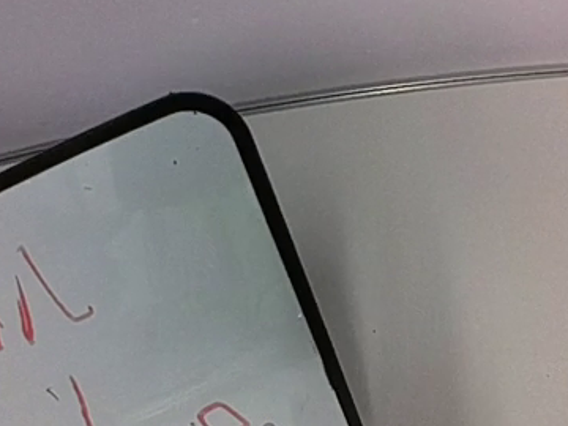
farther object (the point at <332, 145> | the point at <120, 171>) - The point at <332, 145>.
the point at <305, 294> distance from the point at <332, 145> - 278 millimetres.
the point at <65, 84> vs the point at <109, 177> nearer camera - The point at <109, 177>.
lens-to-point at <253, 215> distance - 179 millimetres.
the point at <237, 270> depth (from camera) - 186 millimetres.
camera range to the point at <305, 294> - 195 millimetres.
